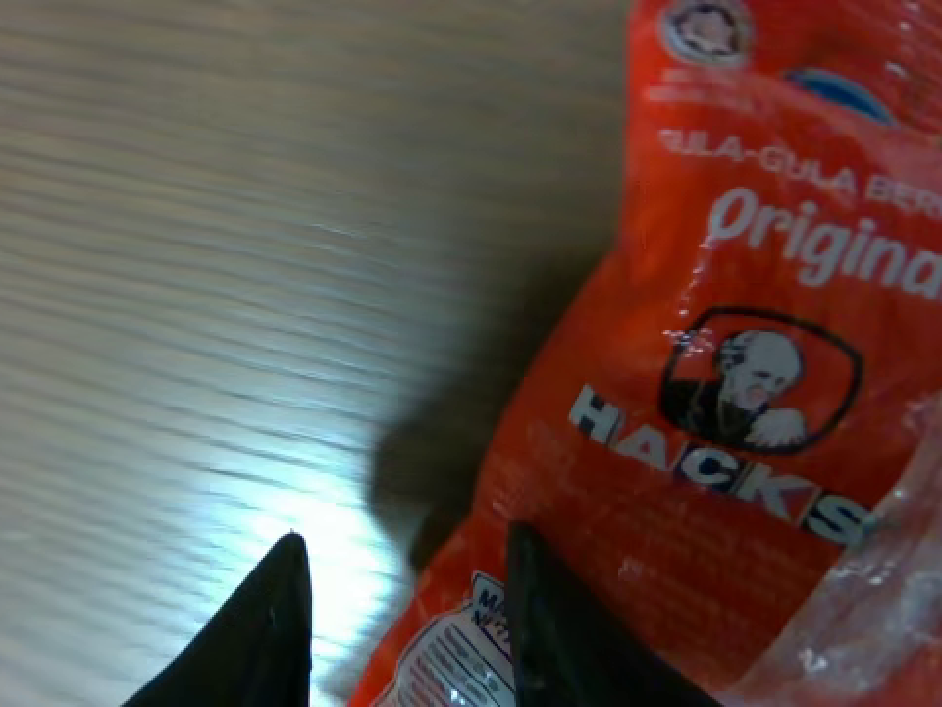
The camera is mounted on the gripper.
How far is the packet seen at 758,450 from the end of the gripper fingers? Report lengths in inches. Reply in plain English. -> About 2.1 inches from the packet seen at 758,450.
